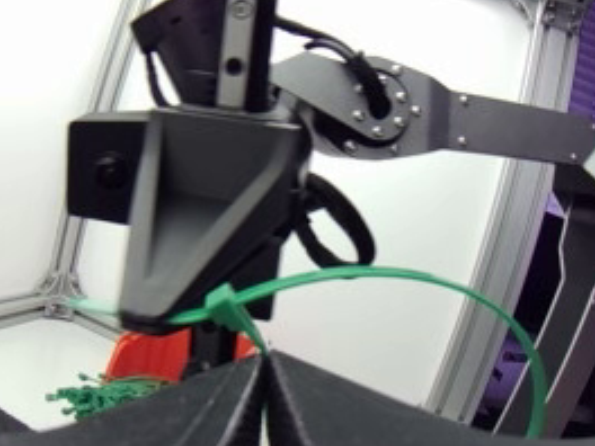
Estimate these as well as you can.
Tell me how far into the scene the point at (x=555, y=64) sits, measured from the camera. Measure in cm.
Close to 70.8 centimetres.
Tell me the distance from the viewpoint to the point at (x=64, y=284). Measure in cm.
Maybe 88.5 centimetres.
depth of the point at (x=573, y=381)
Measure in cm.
That's 35.3 centimetres.
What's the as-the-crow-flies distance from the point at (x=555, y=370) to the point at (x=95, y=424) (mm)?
Around 398 millimetres.
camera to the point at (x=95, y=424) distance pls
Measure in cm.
5.3 centimetres from the camera.
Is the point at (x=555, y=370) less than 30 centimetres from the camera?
Nope.
